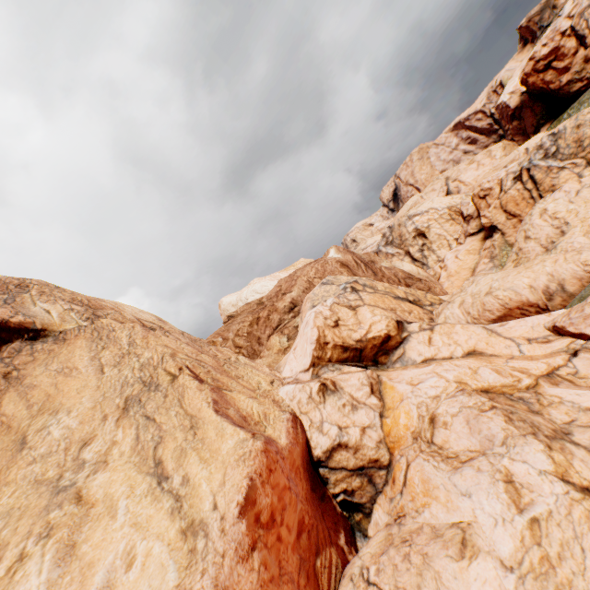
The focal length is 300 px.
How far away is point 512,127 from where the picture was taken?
65.4m

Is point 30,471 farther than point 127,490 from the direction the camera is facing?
Yes

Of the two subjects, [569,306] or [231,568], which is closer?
[231,568]

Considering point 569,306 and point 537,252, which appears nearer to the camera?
point 569,306

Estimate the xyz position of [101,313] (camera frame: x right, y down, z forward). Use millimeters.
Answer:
(-9738, 953, 14875)

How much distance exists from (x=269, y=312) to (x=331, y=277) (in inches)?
210

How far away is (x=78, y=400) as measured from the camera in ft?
30.3

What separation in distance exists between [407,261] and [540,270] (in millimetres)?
38232

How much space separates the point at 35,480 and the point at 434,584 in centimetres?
947

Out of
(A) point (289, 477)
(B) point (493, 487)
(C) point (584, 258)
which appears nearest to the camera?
(B) point (493, 487)

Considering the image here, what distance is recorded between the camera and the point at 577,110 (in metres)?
48.2

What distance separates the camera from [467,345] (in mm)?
12531

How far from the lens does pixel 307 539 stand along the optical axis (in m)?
8.53

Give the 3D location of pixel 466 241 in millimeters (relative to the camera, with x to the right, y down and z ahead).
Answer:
(20744, -6396, 35594)

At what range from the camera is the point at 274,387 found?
44.1 ft

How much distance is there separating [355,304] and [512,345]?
690 centimetres

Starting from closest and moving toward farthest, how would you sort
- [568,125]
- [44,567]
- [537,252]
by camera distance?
1. [44,567]
2. [537,252]
3. [568,125]

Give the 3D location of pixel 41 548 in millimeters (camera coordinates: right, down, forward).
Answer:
(-4758, 4776, 5547)

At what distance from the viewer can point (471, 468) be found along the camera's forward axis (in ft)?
25.0

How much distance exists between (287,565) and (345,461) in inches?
170

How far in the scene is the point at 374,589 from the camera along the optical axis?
24.0 feet

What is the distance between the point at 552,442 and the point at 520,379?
2551 millimetres

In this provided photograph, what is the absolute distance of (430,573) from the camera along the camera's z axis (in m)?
6.66
